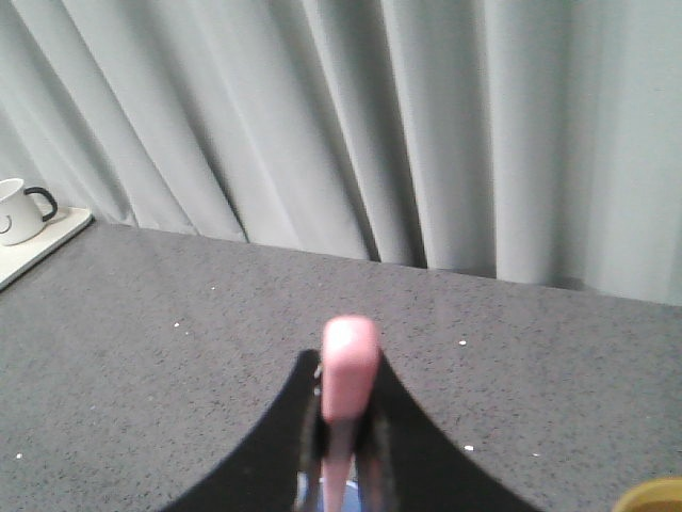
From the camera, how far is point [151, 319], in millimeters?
672 millimeters
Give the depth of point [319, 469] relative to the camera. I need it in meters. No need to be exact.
0.09 meters
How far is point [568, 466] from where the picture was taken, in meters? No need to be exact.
0.40 meters
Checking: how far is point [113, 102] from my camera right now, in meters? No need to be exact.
0.70 meters
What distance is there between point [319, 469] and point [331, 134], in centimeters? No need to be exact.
53 centimeters
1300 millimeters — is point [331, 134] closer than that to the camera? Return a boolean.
True
